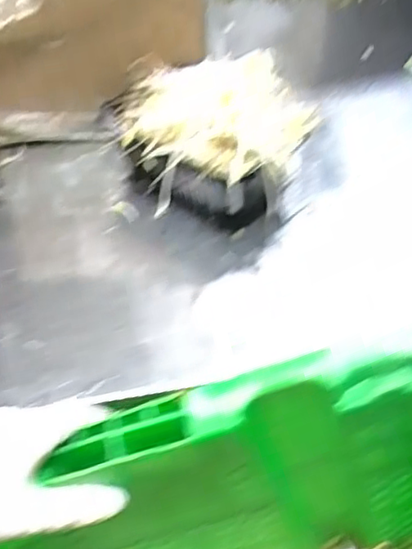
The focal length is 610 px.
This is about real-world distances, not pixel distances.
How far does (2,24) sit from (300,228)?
34.0cm

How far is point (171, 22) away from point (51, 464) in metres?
0.464

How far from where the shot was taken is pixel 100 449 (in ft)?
1.131

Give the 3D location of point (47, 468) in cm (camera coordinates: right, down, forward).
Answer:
(-9.2, 11.2, 34.2)

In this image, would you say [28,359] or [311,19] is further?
[311,19]

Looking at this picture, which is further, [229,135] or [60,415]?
[229,135]

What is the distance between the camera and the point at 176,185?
22.82 inches

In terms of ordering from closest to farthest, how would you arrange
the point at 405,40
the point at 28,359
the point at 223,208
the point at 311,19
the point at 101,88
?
the point at 28,359, the point at 223,208, the point at 101,88, the point at 311,19, the point at 405,40

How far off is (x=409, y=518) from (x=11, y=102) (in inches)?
22.41

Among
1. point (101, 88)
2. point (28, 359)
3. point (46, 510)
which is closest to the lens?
point (46, 510)

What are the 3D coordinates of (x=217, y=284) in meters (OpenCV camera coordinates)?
(0.010, 0.009, 0.516)

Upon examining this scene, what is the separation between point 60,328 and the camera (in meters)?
0.488

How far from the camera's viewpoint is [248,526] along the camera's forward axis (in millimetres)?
420

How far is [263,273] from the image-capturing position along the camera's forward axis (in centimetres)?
52.6

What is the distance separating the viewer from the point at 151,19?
2.049 feet

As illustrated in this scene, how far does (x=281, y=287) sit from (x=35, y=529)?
0.280m

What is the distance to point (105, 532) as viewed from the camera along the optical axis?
396mm

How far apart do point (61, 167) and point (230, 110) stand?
215 mm

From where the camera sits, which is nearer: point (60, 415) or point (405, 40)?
point (60, 415)

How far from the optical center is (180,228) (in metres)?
0.565

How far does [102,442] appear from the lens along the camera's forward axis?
1.141ft

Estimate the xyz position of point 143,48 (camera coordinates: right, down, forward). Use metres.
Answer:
(-0.066, -0.235, 0.649)

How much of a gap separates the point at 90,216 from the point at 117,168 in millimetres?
72
